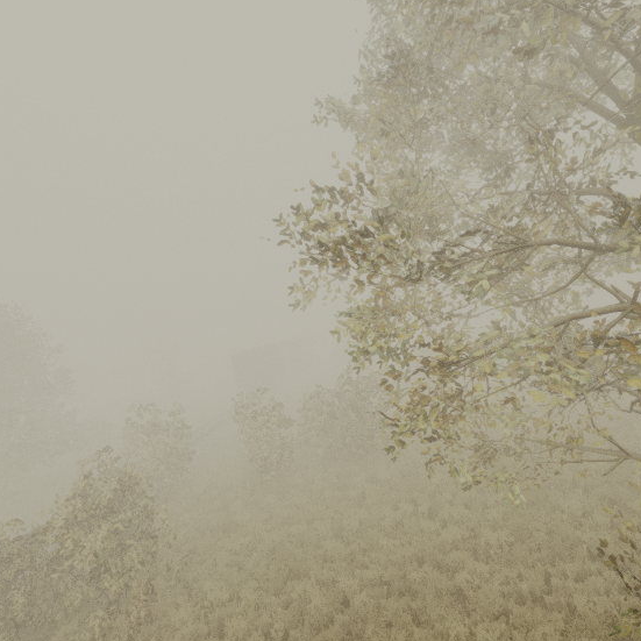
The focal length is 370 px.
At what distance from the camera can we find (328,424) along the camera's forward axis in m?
17.8

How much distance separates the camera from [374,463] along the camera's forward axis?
16725 mm

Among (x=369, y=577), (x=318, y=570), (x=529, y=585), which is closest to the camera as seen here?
(x=529, y=585)

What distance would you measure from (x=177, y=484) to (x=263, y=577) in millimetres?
10970

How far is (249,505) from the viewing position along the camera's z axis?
1493 centimetres

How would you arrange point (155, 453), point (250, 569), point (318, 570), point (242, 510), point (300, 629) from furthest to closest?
point (155, 453) > point (242, 510) > point (250, 569) > point (318, 570) > point (300, 629)

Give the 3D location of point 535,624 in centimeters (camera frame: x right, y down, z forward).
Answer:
(407, 573, 695)

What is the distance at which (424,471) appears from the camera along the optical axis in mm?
14073

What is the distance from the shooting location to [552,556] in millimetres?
8665

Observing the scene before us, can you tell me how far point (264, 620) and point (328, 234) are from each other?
8919mm

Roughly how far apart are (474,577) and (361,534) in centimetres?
383

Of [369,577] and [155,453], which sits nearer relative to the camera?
[369,577]

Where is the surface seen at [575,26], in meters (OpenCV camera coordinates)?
(2.89, -3.33, 4.13)

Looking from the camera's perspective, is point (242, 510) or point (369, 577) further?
point (242, 510)

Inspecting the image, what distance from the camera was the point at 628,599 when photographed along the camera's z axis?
7.13 metres

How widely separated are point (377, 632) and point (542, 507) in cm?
624

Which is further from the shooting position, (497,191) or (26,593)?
(26,593)

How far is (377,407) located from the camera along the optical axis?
693 inches

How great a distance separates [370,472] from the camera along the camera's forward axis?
15.3m

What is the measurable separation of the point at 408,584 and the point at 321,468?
7.79 metres

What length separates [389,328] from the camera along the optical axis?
176 inches
